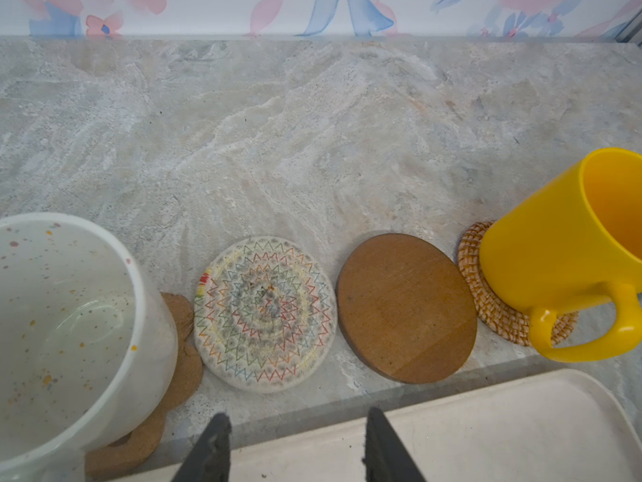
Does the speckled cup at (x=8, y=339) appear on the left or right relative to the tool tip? Left, I think.
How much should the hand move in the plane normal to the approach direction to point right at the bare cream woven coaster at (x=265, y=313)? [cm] Move the gripper 1.7 cm left and 5.5 cm down.
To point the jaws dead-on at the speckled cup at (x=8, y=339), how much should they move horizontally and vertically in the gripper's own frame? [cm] Aligning the claw with the speckled cup at (x=8, y=339) in the gripper's own frame takes 15.0 cm left and 3.0 cm down.
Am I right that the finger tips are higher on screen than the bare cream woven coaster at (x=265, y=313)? No.
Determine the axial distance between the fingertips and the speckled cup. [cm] The speckled cup: 7.2 cm.
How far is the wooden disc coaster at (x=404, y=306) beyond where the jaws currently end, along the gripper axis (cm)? Approx. 13.3 cm.
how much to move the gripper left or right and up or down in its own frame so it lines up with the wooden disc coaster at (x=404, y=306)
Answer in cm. In the tool frame, pointing the fingers straight at the wooden disc coaster at (x=404, y=306) calls for a shift of 8.7 cm right and 5.8 cm down.
